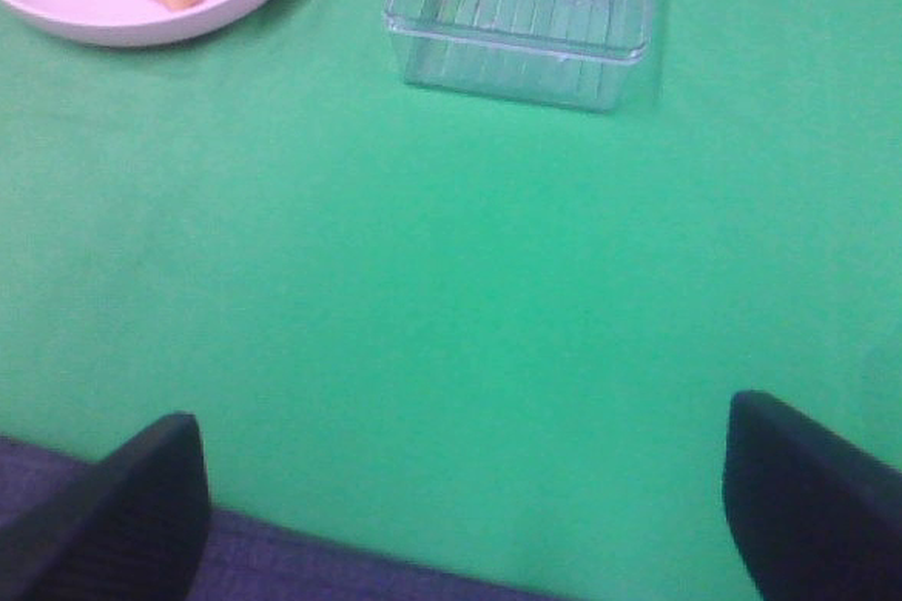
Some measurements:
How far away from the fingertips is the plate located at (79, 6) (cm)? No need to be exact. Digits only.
43
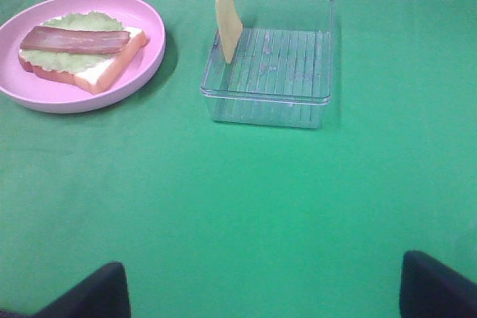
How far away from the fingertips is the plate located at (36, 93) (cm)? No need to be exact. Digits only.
45
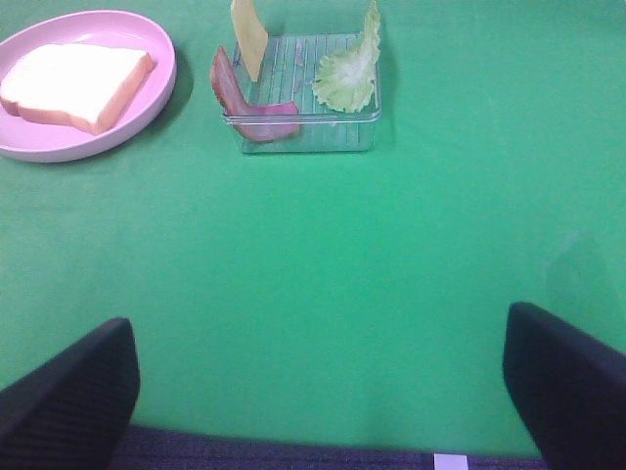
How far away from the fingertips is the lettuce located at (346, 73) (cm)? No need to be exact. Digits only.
41
